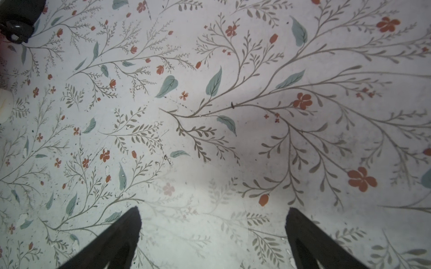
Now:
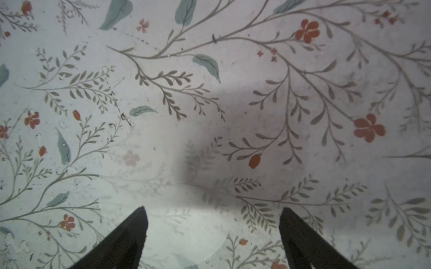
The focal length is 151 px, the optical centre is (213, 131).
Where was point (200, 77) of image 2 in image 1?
[222, 131]
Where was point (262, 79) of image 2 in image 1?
[268, 135]
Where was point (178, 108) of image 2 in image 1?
[205, 153]
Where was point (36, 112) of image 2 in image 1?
[108, 150]
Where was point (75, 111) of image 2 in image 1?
[133, 151]
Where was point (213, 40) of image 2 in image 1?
[231, 106]
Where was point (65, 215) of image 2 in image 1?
hidden
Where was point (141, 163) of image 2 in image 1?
[175, 193]
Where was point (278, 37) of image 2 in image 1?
[279, 105]
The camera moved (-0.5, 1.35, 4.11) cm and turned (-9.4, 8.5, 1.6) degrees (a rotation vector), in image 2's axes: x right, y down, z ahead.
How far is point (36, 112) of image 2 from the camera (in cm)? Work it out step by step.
Match in image 1: (108, 150)
Lens distortion: small
With the camera's turn undone = (108, 150) rotated by (9.4, -8.5, -1.6) degrees = (72, 130)
Parallax in x = 72 − 36 = 36 px
Pixels from centre = 72 − 213 = -141 px
Depth = (focal length × move right − pixels from centre × move ahead) ÷ parallax = (151 × (-0.5) − (-141) × 4.11) ÷ 36 = (-75.5 − (-579.51)) ÷ 36 = 504.01 ÷ 36 = 14.0 cm
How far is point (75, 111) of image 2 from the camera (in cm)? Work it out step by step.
Match in image 1: (133, 151)
Lens distortion: small
With the camera's turn undone = (133, 151) rotated by (9.4, -8.5, -1.6) degrees = (103, 130)
Parallax in x = 103 − 75 = 28 px
Pixels from centre = 103 − 213 = -110 px
Depth = (focal length × move right − pixels from centre × move ahead) ÷ parallax = (151 × (-0.5) − (-110) × 4.11) ÷ 28 = (-75.5 − (-452.1)) ÷ 28 = 376.6 ÷ 28 = 13.5 cm
